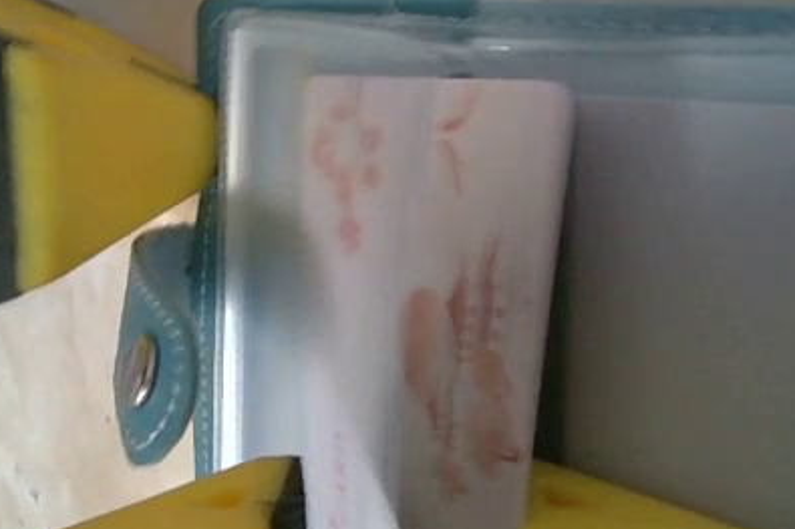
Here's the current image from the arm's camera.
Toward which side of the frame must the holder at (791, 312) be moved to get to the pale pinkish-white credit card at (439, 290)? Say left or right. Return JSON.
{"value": "left"}
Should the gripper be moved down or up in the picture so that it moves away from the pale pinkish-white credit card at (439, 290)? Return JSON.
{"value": "down"}
